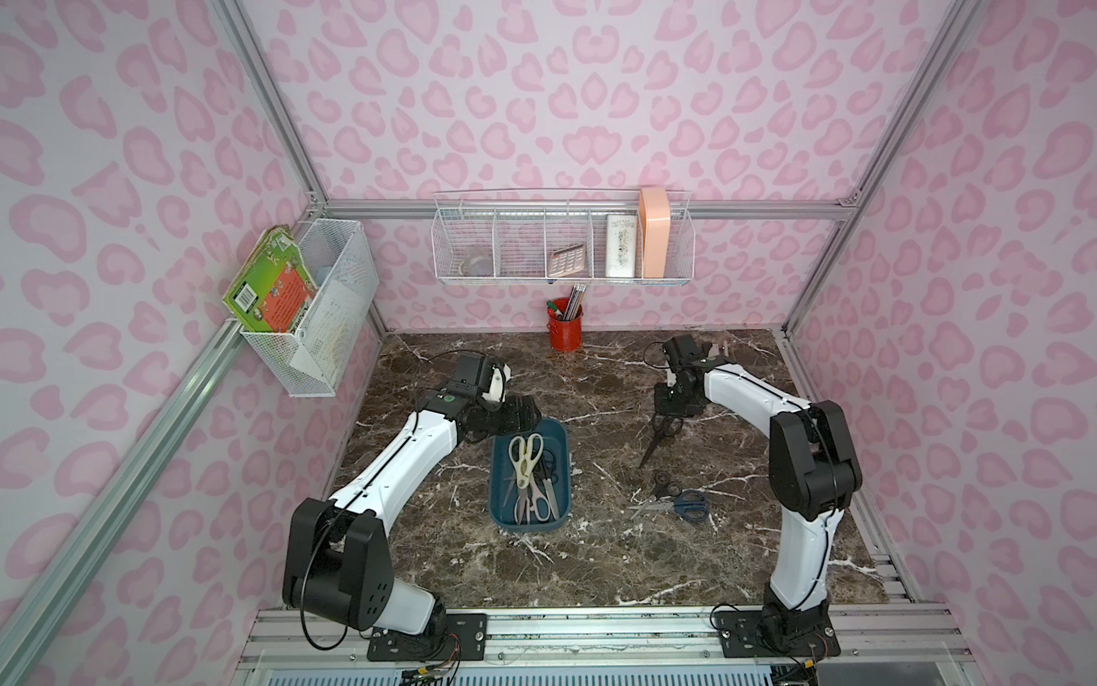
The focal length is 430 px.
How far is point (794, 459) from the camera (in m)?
0.53
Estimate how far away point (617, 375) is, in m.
1.13
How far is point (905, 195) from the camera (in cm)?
86.1
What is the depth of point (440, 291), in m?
1.18
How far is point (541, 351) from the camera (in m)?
1.19
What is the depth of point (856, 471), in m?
0.54
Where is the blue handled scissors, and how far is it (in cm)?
(667, 496), 91.6 cm
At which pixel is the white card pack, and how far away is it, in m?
(621, 230), 0.934 m
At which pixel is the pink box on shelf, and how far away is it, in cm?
(655, 213), 82.6 cm
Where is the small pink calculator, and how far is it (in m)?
(566, 261), 0.961 m
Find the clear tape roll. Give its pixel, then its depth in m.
(474, 266), 0.945 m
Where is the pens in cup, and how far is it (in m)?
(576, 299), 1.139 m
